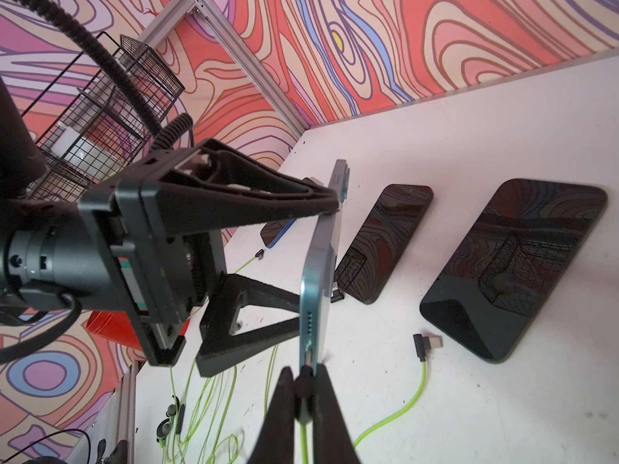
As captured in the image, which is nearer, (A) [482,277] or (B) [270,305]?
(B) [270,305]

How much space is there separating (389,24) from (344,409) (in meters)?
0.494

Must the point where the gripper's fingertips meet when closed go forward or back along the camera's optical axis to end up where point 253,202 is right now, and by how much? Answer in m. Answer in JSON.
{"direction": "forward", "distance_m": 0.019}

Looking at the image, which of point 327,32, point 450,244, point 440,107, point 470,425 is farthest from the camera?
point 327,32

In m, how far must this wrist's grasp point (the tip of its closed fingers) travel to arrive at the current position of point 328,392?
0.020

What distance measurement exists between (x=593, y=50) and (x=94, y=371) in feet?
3.289

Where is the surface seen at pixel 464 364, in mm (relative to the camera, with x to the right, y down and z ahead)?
(119, 95, 201)

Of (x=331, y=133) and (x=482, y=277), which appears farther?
(x=331, y=133)

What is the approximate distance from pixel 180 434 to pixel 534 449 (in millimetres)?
417

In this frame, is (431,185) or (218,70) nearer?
(431,185)

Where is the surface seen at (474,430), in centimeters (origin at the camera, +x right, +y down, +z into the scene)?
(11.2, 12.5, 17.7)

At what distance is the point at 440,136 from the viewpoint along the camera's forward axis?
358mm

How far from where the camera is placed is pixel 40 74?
481mm

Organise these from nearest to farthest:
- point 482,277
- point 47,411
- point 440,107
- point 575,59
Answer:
point 482,277 → point 575,59 → point 440,107 → point 47,411

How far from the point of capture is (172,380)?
47.2cm

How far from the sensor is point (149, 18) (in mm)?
555

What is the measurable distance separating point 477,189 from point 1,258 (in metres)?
0.366

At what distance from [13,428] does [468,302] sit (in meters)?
0.889

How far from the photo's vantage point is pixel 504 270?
213 millimetres

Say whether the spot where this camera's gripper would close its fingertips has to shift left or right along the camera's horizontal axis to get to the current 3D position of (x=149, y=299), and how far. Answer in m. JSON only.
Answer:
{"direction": "left", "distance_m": 0.077}

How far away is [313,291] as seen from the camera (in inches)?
3.47

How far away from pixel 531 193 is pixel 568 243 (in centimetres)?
5.5

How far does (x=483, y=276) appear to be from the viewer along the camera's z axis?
0.725 ft

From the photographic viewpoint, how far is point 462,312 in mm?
217

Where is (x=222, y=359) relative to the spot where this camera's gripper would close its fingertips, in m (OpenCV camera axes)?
(-0.051, 0.020, 0.058)

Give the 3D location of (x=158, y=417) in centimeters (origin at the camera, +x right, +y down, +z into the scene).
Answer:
(-25.8, 29.4, 43.9)

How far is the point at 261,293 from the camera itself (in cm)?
18.9
